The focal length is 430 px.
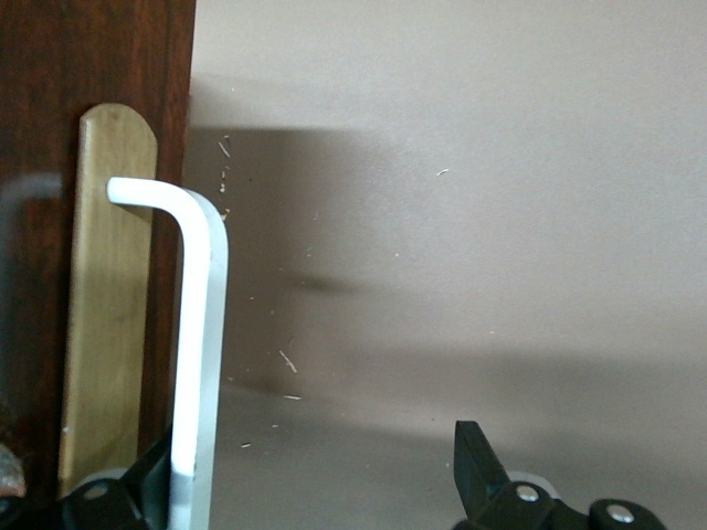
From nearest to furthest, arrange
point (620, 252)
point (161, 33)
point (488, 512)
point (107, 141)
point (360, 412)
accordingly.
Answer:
1. point (488, 512)
2. point (107, 141)
3. point (161, 33)
4. point (620, 252)
5. point (360, 412)

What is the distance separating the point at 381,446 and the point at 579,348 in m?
0.129

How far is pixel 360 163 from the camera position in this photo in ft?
0.851

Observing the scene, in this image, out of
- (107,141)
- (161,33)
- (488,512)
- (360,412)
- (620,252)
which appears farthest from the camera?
(360,412)

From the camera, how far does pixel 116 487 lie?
0.352ft

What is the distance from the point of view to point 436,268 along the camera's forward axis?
253mm

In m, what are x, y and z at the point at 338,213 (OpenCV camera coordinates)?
(-0.011, -0.034, 0.263)

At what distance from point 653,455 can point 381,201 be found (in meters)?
0.207

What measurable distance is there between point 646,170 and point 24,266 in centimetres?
27.4

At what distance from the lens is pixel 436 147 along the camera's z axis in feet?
0.820

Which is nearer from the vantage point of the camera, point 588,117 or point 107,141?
point 107,141

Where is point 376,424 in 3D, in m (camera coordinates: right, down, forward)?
(0.012, 0.095, 0.263)

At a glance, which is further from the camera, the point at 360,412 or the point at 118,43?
the point at 360,412

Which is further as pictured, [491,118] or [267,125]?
[267,125]

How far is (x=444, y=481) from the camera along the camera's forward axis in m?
0.256

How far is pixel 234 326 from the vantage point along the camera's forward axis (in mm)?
279

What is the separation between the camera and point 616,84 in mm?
230

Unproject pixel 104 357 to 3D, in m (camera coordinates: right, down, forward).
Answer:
(-0.076, 0.026, 0.129)

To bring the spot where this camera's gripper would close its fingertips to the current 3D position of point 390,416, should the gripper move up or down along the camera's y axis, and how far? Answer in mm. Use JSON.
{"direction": "down", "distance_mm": 28}

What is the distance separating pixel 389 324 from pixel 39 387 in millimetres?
179

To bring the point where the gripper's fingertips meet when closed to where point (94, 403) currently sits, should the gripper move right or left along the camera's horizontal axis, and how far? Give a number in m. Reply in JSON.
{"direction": "left", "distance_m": 0.068}

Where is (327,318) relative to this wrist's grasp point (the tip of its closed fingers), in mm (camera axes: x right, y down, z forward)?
(-8, -32, 103)

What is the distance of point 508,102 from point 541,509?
0.212 meters

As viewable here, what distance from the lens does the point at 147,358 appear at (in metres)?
0.151

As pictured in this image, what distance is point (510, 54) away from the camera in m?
0.240

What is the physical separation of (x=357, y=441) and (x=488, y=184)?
0.570 feet

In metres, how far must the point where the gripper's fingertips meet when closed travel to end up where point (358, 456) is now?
0.116
